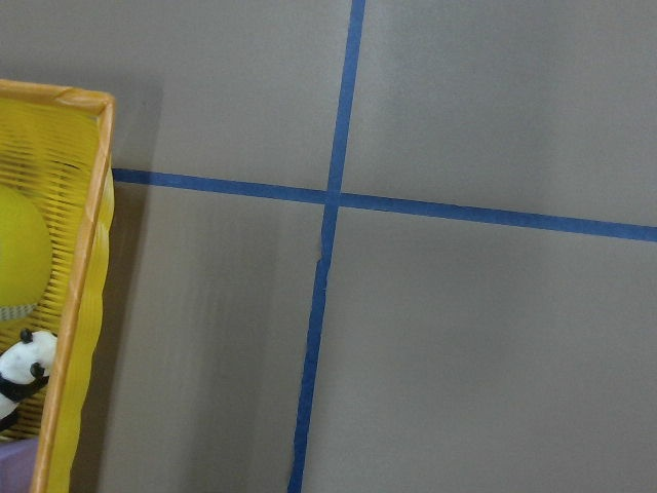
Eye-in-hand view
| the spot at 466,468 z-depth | 0.329 m |
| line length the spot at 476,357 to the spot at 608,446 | 0.104 m |
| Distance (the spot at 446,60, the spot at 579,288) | 0.189 m |
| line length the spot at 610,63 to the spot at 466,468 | 0.305 m |
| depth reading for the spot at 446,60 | 0.350 m |
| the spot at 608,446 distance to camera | 0.322 m |
